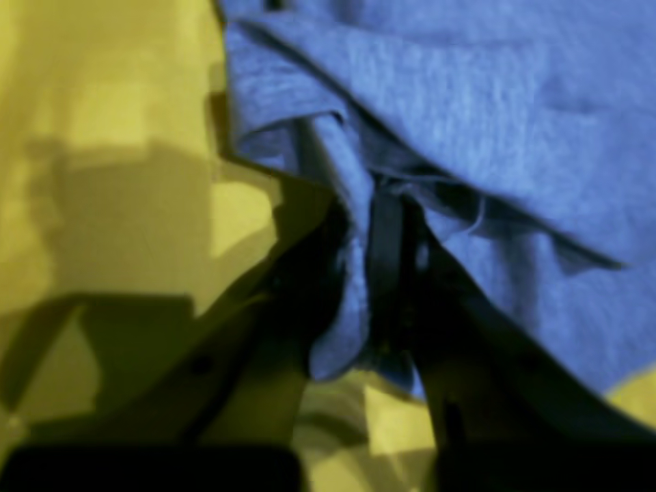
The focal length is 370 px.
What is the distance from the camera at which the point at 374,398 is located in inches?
4.99

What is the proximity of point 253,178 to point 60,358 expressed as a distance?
6.6 centimetres

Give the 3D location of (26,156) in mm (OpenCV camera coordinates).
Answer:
(-73, -22, 98)

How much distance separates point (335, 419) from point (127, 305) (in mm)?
72

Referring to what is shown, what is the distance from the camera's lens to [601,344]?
0.144m

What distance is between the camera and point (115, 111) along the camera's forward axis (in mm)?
104

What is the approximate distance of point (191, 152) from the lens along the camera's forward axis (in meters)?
0.108

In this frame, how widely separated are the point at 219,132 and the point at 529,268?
0.115 m

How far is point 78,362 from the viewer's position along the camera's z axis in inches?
3.89

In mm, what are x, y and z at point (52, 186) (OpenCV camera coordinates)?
(-68, -15, 99)

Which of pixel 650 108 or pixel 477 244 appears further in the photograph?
pixel 650 108

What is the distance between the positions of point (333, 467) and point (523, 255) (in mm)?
100

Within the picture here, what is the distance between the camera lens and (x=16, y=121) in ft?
0.320

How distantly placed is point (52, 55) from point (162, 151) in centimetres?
3.3

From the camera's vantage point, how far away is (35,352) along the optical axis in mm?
97

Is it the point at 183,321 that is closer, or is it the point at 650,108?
the point at 183,321

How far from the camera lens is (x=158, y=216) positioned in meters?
0.105

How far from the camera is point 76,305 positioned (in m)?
0.099

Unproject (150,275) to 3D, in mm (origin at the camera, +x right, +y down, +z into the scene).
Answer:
(-47, 8, 104)

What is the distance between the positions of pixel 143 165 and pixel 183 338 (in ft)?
0.157
